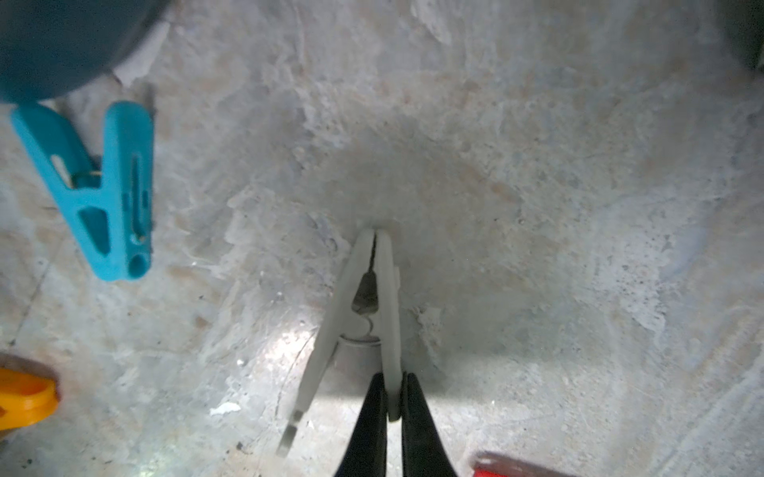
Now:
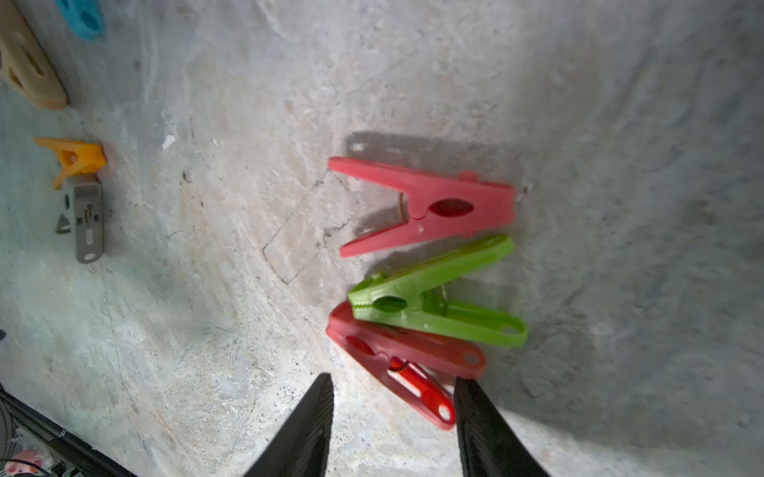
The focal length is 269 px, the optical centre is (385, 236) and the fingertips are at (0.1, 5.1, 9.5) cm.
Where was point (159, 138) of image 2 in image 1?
[208, 402]
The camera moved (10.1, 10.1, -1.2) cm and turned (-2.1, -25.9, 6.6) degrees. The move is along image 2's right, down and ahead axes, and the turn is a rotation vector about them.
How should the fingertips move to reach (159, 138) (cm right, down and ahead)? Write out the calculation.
In image 1: (208, 402)
Lens distortion: small
With the camera's turn undone = (208, 402) rotated by (2.1, 25.9, -6.6) degrees = (367, 376)
Disparity in y = 376 − 138 = 238 px
Pixels from centre = 376 − 236 = 140 px
Depth = (focal length × move down − pixels from centre × move ahead) / disparity = (269 × 10.1 − 140 × (-1.2)) / 238 = (2716.9 − (-168)) / 238 = 2884.9 / 238 = 12.1 cm
Right of the camera ≈ -10.2 cm
Down from the camera ≈ -4.1 cm
From the fingertips = (right, down, depth) − fingertips = (-10.2, -4.1, 12.1) − (0.1, 5.1, 9.5) = (-10.3, -9.2, 2.6) cm
Between the fingers? no
